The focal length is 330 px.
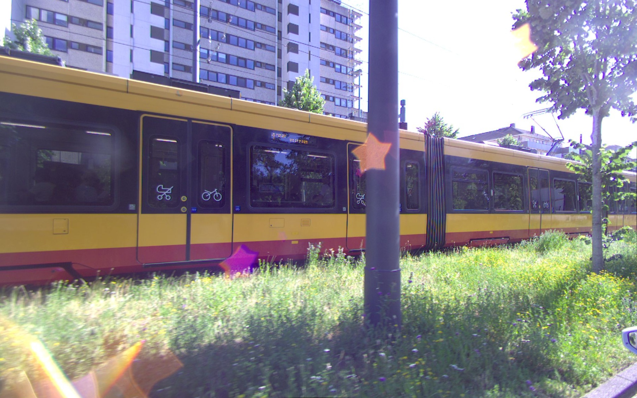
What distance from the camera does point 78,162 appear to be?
5.08m

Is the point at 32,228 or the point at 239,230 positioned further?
the point at 239,230

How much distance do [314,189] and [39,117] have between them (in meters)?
4.54

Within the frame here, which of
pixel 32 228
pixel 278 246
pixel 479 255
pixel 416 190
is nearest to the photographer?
pixel 32 228

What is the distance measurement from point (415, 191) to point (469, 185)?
7.09 ft

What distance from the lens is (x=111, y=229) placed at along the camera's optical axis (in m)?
5.05

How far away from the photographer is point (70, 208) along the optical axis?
4.76m

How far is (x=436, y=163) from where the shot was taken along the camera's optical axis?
9.11m

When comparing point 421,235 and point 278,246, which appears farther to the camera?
point 421,235

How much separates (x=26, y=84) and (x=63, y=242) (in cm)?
220

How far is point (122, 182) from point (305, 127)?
3506 millimetres

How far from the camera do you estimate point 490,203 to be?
1061 cm

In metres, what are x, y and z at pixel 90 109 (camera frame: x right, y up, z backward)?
(-3.47, 1.33, -4.92)

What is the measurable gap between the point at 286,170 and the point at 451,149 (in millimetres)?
5183

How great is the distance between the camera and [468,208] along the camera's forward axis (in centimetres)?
973

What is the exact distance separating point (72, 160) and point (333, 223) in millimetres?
4699

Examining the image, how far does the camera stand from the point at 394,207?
123 inches

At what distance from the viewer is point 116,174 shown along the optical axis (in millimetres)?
5115

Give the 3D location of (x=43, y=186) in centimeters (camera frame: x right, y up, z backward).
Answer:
(-391, 20, -461)

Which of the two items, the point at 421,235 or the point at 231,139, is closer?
the point at 231,139

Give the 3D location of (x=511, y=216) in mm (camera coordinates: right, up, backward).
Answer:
(6411, -474, -10969)

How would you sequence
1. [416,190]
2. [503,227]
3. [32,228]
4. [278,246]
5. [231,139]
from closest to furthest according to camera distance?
[32,228] → [231,139] → [278,246] → [416,190] → [503,227]

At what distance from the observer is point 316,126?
7005 millimetres
